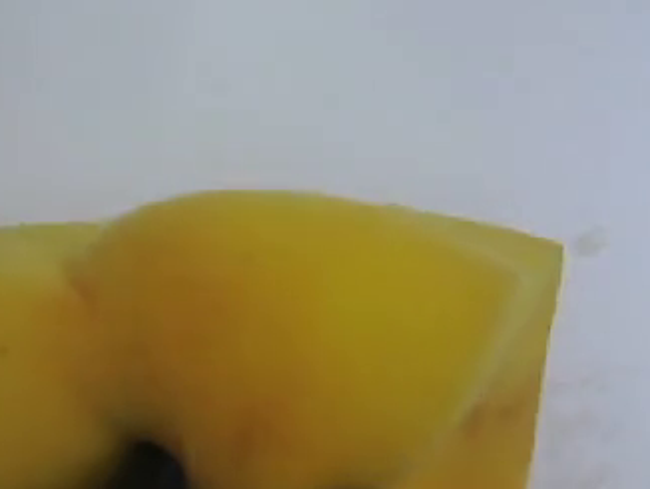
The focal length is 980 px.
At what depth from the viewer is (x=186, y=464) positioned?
116 millimetres

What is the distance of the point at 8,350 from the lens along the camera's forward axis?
12.2 centimetres

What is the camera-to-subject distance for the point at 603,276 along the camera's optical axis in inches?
7.11

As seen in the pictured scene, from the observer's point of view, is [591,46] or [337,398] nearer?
[337,398]

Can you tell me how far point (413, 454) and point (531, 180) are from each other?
0.072 m

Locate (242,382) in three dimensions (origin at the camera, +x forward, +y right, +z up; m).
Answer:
(0.118, -0.010, -0.017)

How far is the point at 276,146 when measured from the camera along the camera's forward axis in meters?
0.182

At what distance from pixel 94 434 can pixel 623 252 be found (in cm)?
10.4

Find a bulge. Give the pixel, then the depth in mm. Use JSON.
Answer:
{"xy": [278, 334], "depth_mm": 121}

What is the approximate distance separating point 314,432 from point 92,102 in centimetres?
9.1

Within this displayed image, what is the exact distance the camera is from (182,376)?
0.391ft

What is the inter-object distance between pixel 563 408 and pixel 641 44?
66 mm

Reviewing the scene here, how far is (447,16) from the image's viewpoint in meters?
0.186

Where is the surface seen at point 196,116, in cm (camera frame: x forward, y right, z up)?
(18.2, -2.4, 2.4)

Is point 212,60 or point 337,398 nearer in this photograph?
point 337,398

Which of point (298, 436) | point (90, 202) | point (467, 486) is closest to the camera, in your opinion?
point (298, 436)

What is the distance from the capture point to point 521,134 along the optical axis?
0.183m

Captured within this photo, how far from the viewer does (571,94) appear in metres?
0.184
